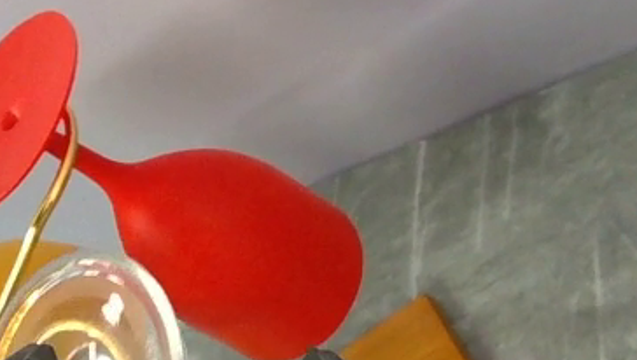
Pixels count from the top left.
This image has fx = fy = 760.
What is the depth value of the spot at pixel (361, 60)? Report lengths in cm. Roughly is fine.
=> Somewhere near 46 centimetres.
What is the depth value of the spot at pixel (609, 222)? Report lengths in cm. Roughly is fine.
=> Somewhere near 46 centimetres.
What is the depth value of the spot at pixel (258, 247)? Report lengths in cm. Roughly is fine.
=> Somewhere near 30 centimetres.
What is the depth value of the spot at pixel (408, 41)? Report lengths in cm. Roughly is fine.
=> Somewhere near 45 centimetres.
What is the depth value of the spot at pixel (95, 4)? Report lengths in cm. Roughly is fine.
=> Somewhere near 39 centimetres.
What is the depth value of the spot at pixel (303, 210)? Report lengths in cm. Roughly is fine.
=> Somewhere near 32 centimetres.
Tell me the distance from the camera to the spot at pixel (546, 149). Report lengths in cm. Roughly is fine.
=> Close to 49 centimetres.
